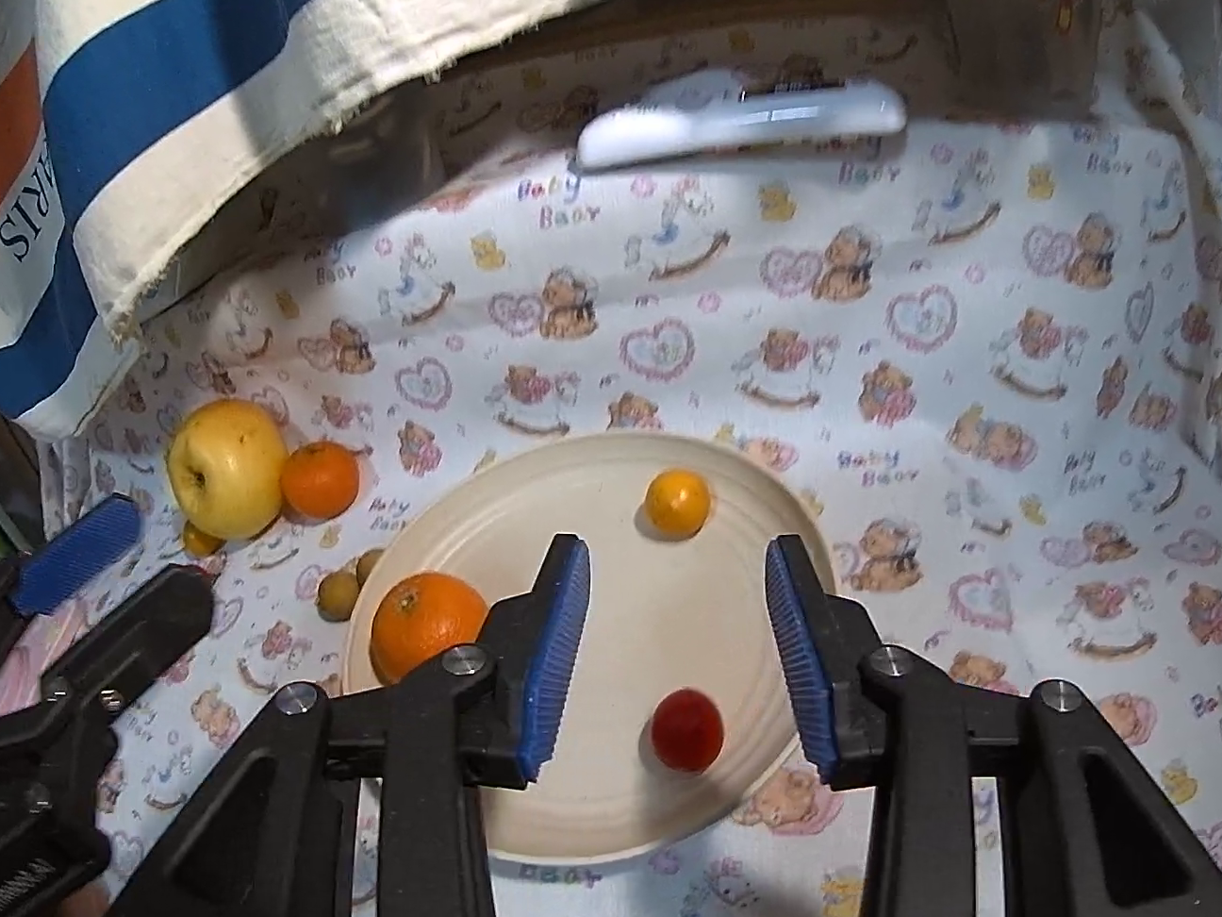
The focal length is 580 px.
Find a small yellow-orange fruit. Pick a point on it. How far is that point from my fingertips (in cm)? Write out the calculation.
Where the fingertips would meet: at (682, 560), depth ≈ 12.9 cm
Small yellow-orange fruit: at (676, 506), depth ≈ 23.5 cm
Forward = object depth − fingertip depth = 23.5 − 12.9 = 10.6 cm
Right of the fingertips ≈ -0.2 cm
Down from the fingertips ≈ 0.7 cm
Straight-line distance = √(forward² + right² + down²) = √(10.6² + (-0.2)² + 0.7²) = 10.6 cm
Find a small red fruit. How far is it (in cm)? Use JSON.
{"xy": [688, 729], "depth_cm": 15.7}
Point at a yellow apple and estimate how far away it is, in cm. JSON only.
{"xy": [226, 468], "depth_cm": 25.5}
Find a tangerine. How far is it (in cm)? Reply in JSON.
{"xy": [321, 479], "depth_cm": 28.7}
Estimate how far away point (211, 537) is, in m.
0.28
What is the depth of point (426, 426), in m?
0.31
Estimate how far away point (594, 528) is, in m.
0.26
